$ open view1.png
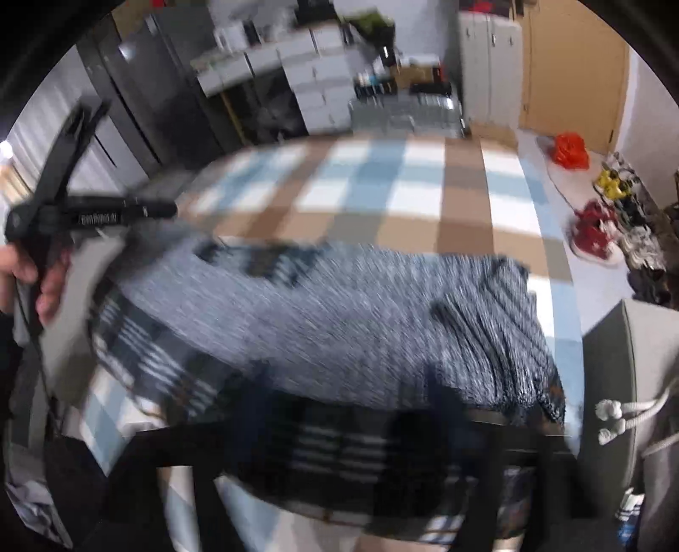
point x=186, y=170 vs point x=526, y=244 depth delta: 141.1 centimetres
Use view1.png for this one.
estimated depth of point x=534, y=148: 99.9 centimetres
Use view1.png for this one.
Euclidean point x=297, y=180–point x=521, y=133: 155.7 centimetres
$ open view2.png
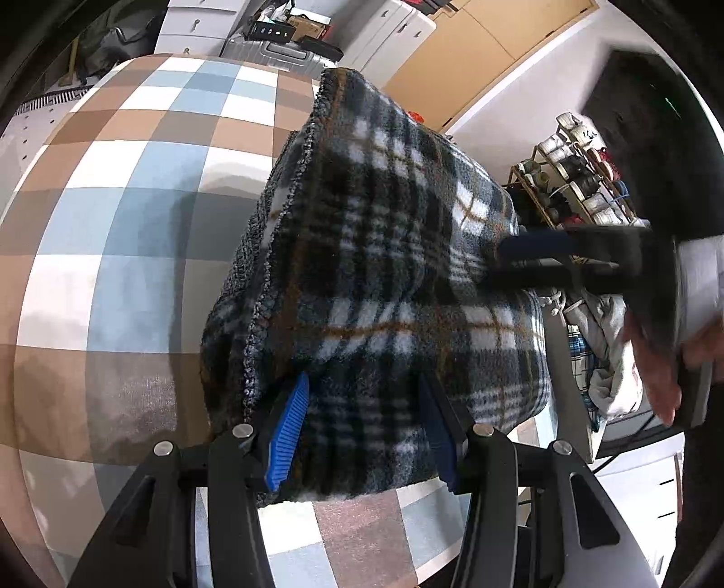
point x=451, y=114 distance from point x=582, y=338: 186.9 centimetres
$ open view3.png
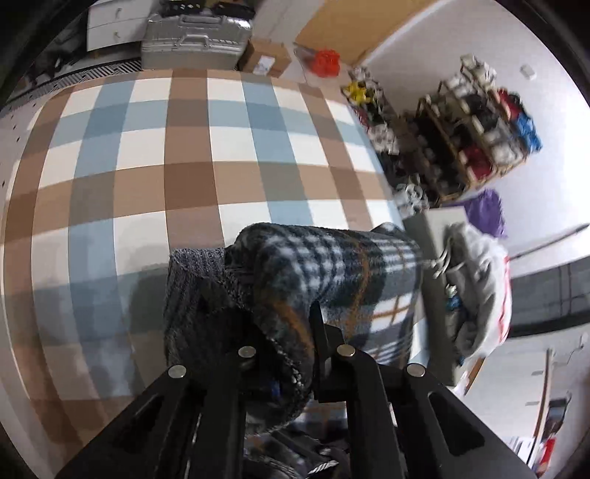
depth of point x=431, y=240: 38.8 centimetres
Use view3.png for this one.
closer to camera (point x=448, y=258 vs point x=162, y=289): point x=162, y=289
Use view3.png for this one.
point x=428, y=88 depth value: 109.7 centimetres
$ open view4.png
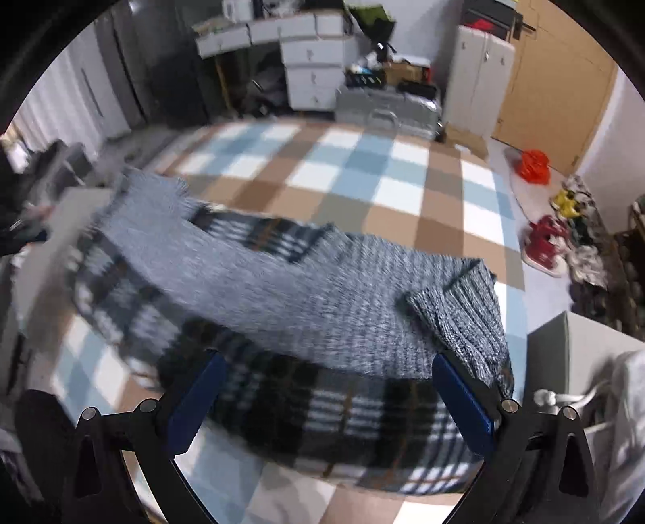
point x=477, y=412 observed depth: 6.3 centimetres
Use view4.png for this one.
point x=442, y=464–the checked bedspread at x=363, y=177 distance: 34.5 centimetres
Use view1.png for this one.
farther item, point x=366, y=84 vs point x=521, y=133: point x=521, y=133
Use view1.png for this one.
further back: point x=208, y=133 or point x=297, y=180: point x=208, y=133
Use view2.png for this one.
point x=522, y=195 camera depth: 132.0 centimetres
